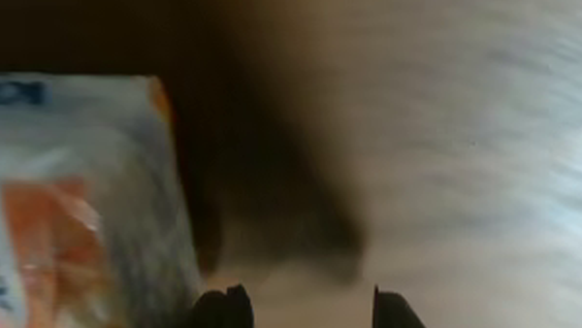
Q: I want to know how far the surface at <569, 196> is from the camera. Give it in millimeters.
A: 95 millimeters from the camera.
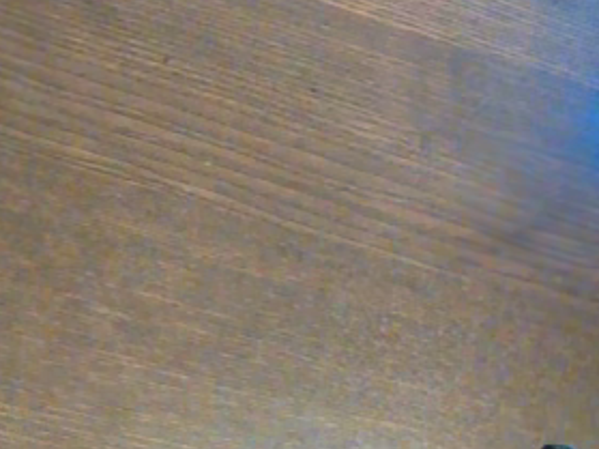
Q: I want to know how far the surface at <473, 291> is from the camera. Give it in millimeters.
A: 333 millimeters from the camera.
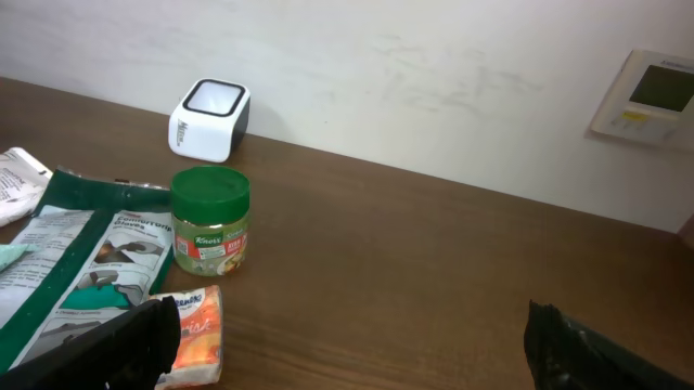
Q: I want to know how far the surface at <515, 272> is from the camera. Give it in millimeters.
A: 430 millimeters from the camera.
